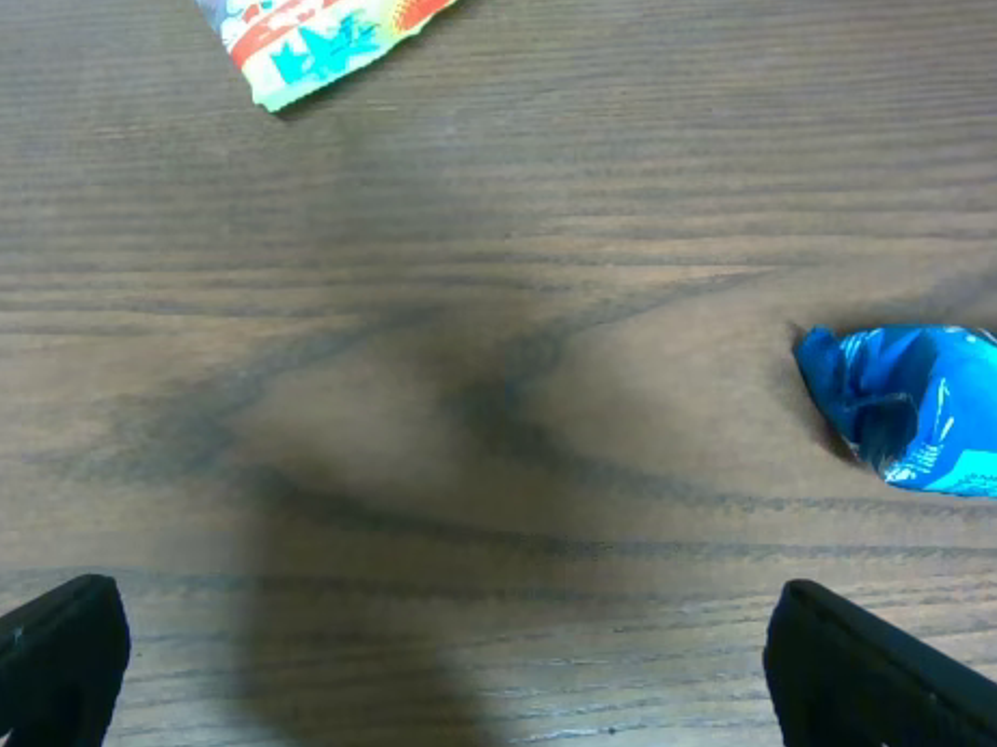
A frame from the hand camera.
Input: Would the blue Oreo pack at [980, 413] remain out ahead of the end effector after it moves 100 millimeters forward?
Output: no
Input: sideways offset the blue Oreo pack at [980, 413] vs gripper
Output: 129 millimeters right
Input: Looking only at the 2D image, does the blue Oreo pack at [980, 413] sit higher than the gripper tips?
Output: yes
